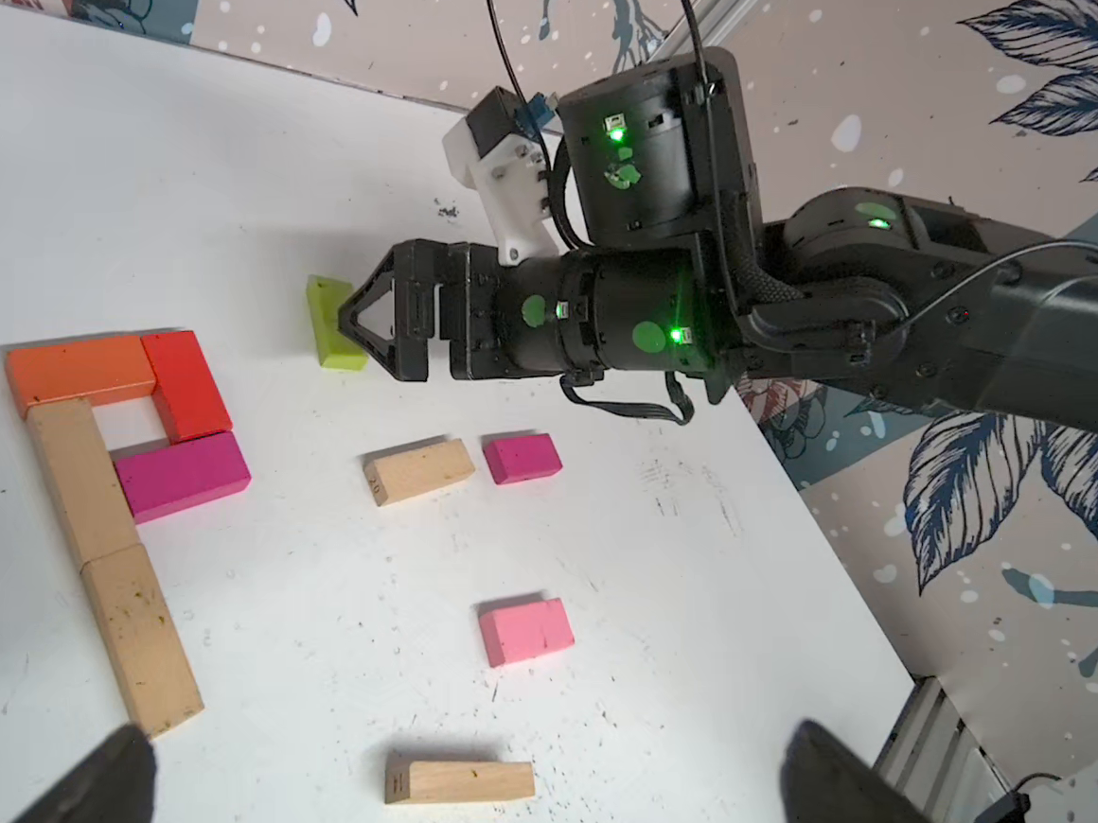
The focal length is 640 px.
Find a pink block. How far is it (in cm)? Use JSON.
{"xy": [194, 470], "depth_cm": 32.3}
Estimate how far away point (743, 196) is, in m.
0.245
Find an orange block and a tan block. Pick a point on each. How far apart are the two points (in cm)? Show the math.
Orange block: pixel (93, 368), depth ≈ 31.9 cm
Tan block: pixel (137, 628), depth ≈ 27.5 cm
Difference in the image plane ≈ 11.5 cm
Depth difference = 31.9 - 27.5 = 4.4 cm
Distance = √(difference in the image plane² + depth difference²) = √(11.5² + 4.4²) = 12.3 cm
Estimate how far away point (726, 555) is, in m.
0.579
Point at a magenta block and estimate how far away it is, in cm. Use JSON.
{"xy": [522, 459], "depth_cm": 46.7}
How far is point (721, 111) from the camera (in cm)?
23.3
